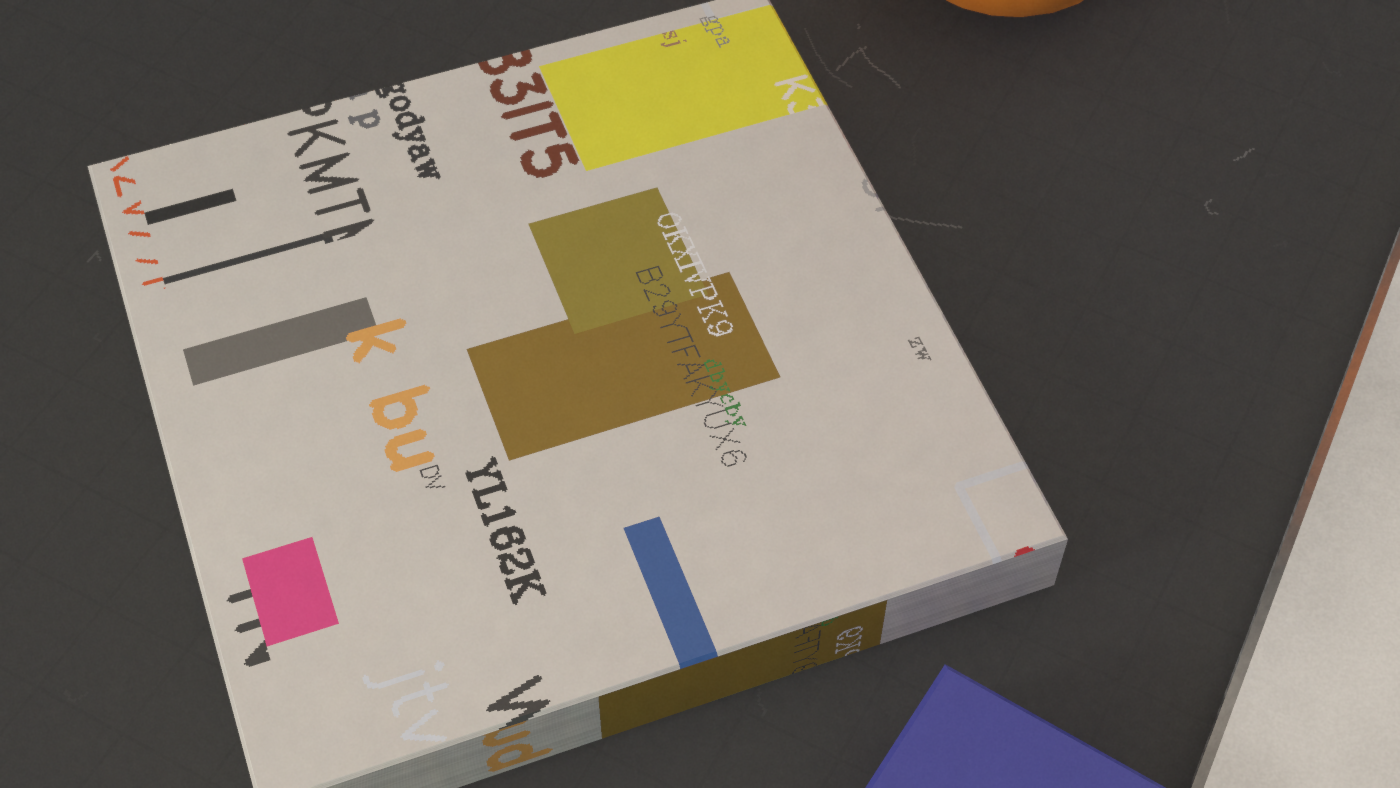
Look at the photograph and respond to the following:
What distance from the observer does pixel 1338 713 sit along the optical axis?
38.8 centimetres

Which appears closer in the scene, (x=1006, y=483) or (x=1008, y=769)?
(x=1008, y=769)

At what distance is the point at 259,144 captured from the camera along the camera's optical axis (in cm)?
45.8

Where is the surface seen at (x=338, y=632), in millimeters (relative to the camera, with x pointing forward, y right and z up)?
(388, -70, -46)

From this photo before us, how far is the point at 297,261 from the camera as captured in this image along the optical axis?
1.441 ft

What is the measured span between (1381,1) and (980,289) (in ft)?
0.472

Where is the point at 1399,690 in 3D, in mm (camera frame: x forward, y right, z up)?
(391, 136, -58)

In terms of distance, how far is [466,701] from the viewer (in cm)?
37.9

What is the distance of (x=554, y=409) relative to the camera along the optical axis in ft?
1.369

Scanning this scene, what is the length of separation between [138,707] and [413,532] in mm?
65

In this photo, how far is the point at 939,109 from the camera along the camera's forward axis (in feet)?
1.617

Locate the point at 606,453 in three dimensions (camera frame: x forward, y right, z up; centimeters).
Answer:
(41.1, -1.9, -1.2)

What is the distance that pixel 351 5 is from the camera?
0.512 metres

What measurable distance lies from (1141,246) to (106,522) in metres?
0.240

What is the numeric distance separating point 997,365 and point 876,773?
0.381ft

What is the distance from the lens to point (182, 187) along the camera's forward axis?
451 millimetres

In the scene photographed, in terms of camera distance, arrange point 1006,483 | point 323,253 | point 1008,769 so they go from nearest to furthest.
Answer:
point 1008,769, point 1006,483, point 323,253

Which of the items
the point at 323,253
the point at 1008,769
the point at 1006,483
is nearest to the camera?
the point at 1008,769

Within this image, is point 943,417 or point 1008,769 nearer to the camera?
point 1008,769

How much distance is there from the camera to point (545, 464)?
1.344 ft

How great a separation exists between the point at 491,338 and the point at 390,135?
6.3 centimetres

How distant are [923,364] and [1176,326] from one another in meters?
0.069

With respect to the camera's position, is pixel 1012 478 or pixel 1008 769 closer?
pixel 1008 769
